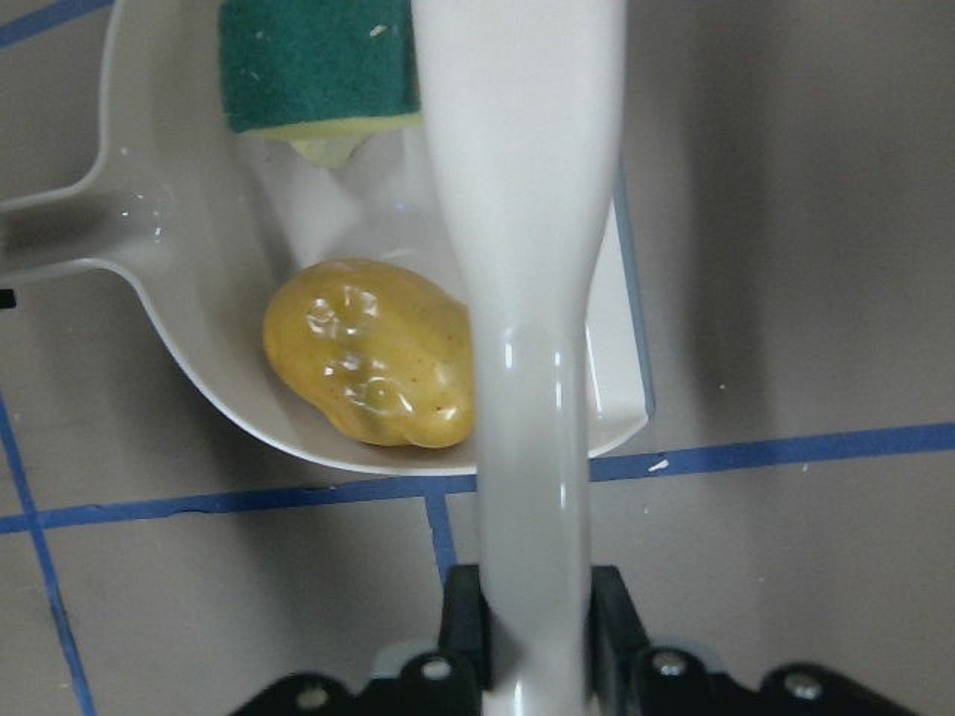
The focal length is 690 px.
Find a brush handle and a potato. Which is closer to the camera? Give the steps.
Brush handle: pixel (523, 285), depth ≈ 13.1 cm
Potato: pixel (375, 375), depth ≈ 25.1 cm
Compare the depths: 13.1 < 25.1
Closer: brush handle
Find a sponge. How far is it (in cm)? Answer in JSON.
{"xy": [315, 67], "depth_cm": 17.7}
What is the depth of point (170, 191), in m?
0.28
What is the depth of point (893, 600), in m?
0.26
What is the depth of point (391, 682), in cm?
11.1
